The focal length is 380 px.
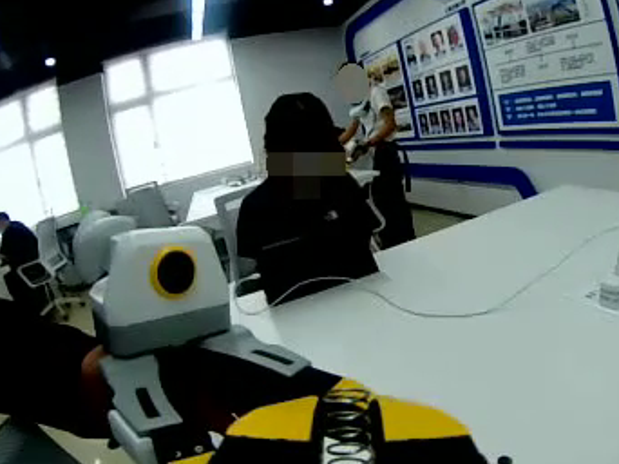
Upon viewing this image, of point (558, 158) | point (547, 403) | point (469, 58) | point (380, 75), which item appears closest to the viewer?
point (547, 403)

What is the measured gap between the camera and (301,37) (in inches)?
184.69

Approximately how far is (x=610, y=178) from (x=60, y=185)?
5.42m

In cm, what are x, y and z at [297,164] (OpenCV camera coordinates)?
(-3.1, -17.1, 95.5)

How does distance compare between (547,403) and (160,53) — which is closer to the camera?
(547,403)

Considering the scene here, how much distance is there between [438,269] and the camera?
0.68 metres

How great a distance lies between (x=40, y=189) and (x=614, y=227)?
5.21 metres

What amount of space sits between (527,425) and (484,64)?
294.1 centimetres

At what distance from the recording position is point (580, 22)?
5.219 feet

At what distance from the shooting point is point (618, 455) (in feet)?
0.64

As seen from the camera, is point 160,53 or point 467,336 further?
point 160,53

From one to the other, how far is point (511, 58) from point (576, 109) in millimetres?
651

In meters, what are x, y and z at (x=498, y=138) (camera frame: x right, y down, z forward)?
(1.484, -0.738, 2.682)

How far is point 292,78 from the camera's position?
15.570ft

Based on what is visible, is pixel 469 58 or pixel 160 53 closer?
pixel 469 58

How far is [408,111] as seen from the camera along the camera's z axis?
3823mm

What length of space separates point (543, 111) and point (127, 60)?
4.57 meters

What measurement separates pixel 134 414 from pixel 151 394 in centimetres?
1.4

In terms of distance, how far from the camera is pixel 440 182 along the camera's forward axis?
3.69m

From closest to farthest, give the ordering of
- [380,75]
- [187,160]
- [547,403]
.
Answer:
[547,403], [380,75], [187,160]

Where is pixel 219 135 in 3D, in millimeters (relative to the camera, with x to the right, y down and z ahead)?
(-1136, -1197, 4573)

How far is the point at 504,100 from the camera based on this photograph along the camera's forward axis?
8.133ft

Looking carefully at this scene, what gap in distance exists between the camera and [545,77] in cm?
202.7
